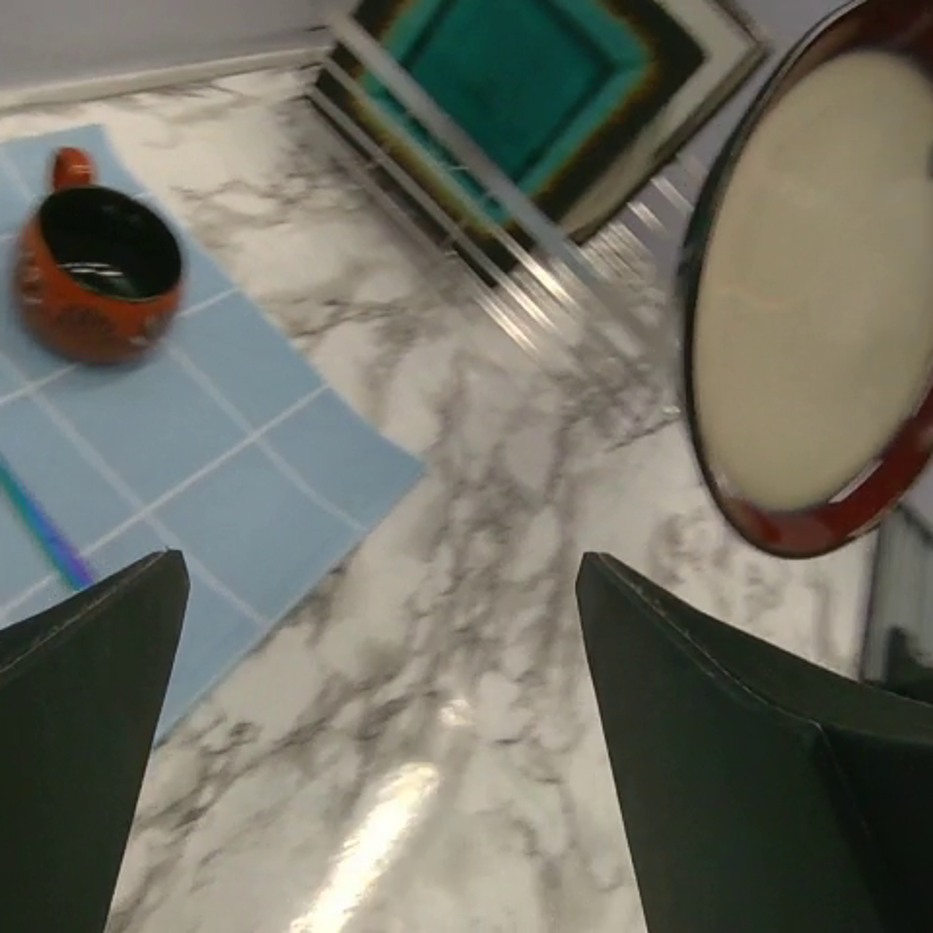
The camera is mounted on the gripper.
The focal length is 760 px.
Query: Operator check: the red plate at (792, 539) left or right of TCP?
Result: Right, as far as I can tell.
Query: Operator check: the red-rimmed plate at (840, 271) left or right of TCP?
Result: Right, as far as I can tell.
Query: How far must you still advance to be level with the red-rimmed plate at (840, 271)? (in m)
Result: Looks like 0.176 meters.
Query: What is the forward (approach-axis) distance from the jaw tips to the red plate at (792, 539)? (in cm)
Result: 9.1 centimeters.
